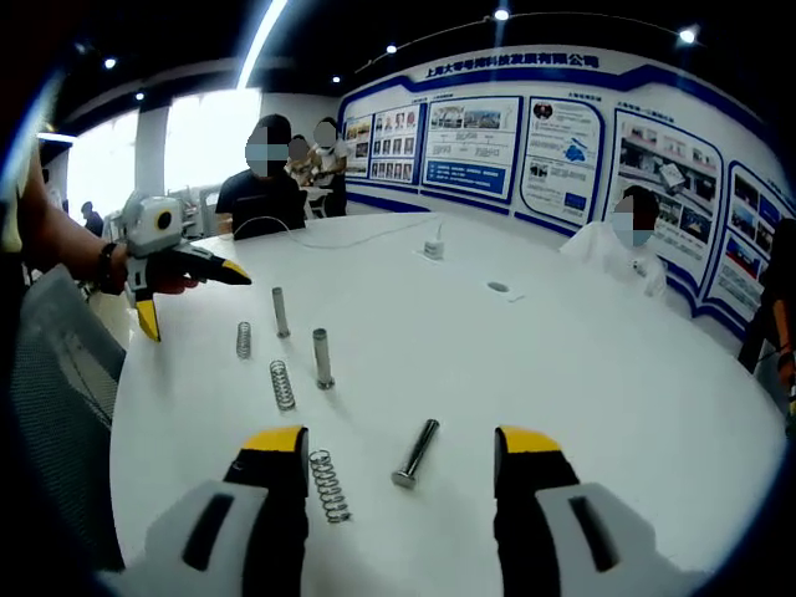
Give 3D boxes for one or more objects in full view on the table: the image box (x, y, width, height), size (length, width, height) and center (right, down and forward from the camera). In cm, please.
metal pin: [313, 328, 22, 61]; [1.4, 0.8, 5.7]; [-6.2, 5.4, 20.9] cm

